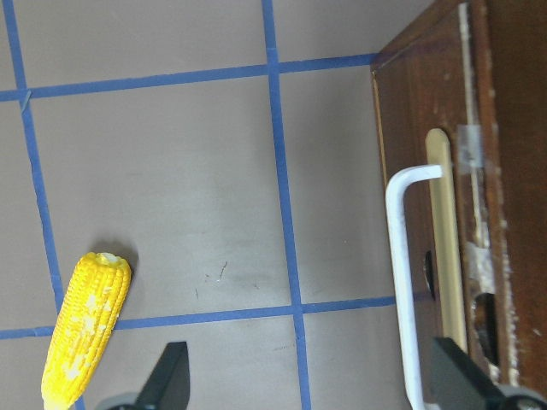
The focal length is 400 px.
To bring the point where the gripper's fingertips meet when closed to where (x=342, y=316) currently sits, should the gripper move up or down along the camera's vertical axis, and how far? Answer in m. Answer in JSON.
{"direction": "down", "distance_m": 0.057}

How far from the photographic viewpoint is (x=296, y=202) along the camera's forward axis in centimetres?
39.4

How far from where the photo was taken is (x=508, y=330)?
18.8cm

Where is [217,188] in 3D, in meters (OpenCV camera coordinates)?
(-0.058, -0.018, 0.393)

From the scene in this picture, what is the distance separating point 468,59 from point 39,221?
0.401m

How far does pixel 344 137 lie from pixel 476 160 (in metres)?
0.203

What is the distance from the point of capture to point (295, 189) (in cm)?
39.2

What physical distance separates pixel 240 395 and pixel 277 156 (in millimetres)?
257

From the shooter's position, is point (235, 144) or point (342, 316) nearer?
point (235, 144)

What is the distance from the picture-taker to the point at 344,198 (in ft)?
1.289

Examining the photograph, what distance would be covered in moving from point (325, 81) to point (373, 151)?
0.267 ft

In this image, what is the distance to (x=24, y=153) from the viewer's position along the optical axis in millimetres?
389

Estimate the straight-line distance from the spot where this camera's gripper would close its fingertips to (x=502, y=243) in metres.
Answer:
0.102

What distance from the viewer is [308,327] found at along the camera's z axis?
1.357ft

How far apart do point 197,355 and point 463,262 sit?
0.989 feet

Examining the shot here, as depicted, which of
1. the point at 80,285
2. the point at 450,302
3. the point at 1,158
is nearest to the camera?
the point at 450,302

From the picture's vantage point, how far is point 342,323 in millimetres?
413

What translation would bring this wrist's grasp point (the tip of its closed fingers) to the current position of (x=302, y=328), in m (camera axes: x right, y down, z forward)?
(0.015, 0.070, 0.253)

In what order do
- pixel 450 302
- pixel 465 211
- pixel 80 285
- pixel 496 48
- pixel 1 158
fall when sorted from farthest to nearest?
1. pixel 1 158
2. pixel 80 285
3. pixel 450 302
4. pixel 465 211
5. pixel 496 48

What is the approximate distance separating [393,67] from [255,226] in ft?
0.633

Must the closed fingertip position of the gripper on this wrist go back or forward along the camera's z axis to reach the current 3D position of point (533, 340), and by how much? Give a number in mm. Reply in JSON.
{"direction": "forward", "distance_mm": 27}

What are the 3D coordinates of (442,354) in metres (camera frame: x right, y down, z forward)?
(0.057, 0.050, 0.135)

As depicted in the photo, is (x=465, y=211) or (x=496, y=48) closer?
(x=496, y=48)

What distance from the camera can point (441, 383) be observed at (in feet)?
0.445

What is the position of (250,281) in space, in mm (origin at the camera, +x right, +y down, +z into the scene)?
(-26, 77, 407)

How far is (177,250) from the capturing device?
40.3cm

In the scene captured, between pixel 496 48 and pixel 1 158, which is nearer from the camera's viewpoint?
pixel 496 48
